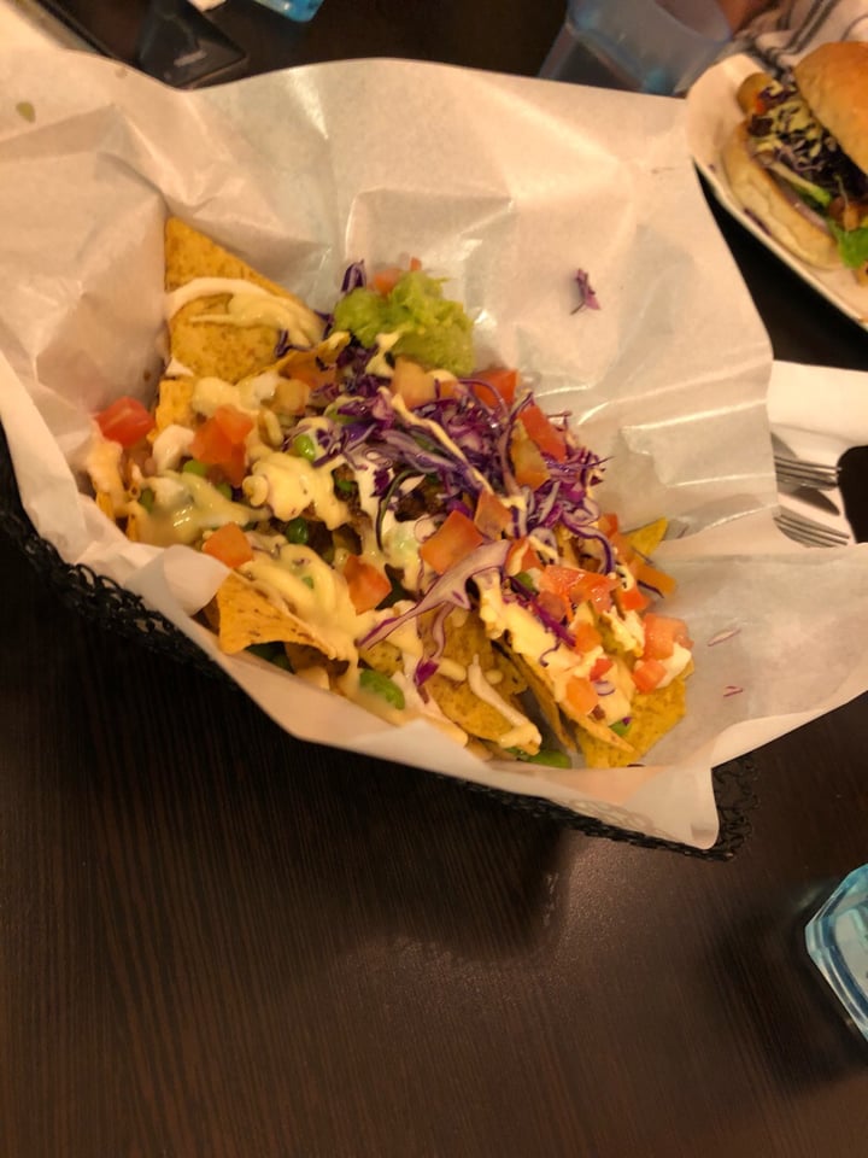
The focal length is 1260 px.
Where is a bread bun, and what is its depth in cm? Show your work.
Location: (776, 206)
Opposite edges: (723, 146), (831, 268)
Size in the image = √((831 - 723)² + (268 - 146)²) = 163 px
True size ≈ 8.6 cm
Distance = focal length · true size / size in the image = 1260 · 8.6 / 163 = 66.5 cm
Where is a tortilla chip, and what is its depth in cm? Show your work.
Location: (216, 335)
Opposite edges: (175, 217), (245, 376)
Size in the image = √((245 - 175)² + (376 - 217)²) = 174 px
True size ≈ 6.3 cm
Distance = focal length · true size / size in the image = 1260 · 6.3 / 174 = 45.6 cm
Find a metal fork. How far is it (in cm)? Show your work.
Location: (809, 530)
Opposite edges: (775, 518), (850, 542)
Size in the image = √((850 - 775)² + (542 - 518)²) = 79 px
True size ≈ 3.4 cm
Distance = focal length · true size / size in the image = 1260 · 3.4 / 79 = 54.2 cm
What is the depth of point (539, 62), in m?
0.667
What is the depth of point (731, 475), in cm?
50.5
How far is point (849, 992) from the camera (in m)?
0.447
